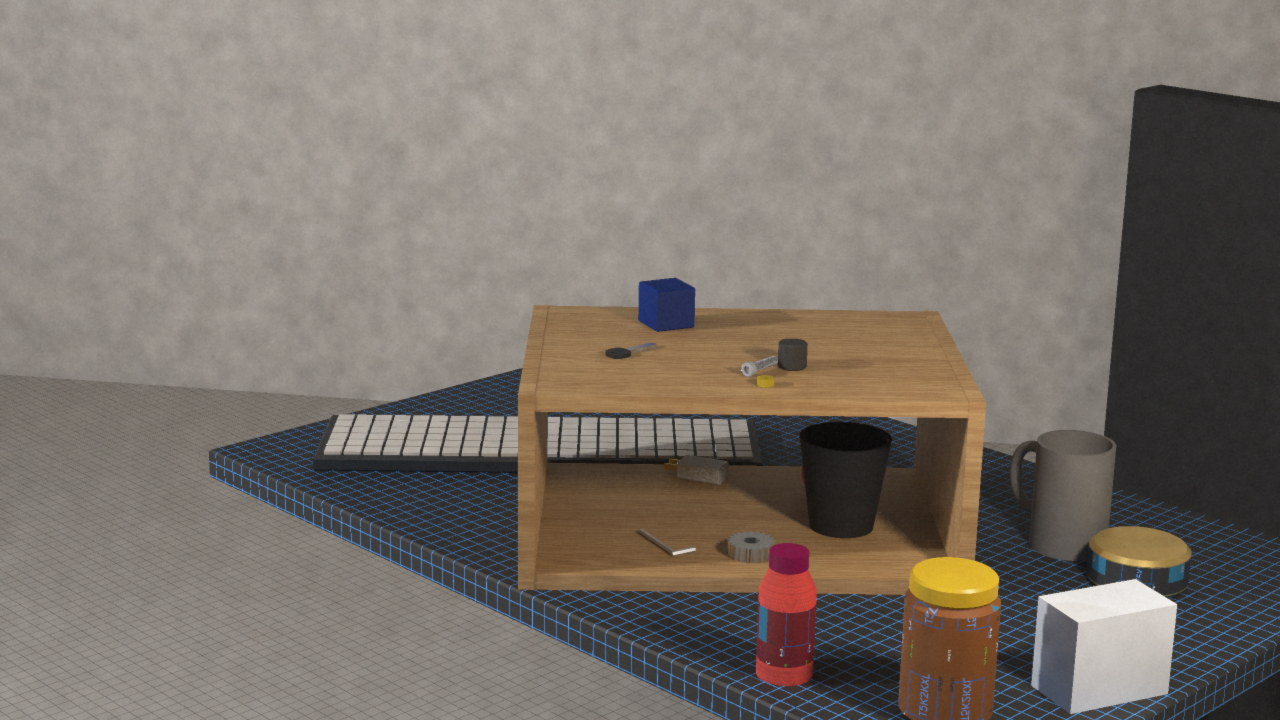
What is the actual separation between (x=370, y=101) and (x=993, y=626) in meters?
3.268

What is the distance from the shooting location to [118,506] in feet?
13.256

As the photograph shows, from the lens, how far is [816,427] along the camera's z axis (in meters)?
1.801

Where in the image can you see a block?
[1103, 645]

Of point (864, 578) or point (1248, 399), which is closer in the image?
point (864, 578)

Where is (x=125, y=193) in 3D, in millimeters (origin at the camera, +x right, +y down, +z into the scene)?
(-1187, -384, 4659)

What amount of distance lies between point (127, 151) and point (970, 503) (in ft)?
10.995

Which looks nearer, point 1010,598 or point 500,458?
point 1010,598

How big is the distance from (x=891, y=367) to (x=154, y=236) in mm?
3255

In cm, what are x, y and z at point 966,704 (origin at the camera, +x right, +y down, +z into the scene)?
(23.4, 24.7, 144.5)

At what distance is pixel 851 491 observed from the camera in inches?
68.94

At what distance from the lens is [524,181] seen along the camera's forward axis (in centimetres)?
449.6

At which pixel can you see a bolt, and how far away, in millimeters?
(758, 365), 1699 millimeters

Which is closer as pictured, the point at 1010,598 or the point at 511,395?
the point at 1010,598

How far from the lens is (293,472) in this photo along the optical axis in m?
1.944

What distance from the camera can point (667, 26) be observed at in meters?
4.343

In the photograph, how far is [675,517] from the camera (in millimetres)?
1812

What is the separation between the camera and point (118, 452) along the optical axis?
14.240ft

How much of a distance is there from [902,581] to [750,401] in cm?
20.5
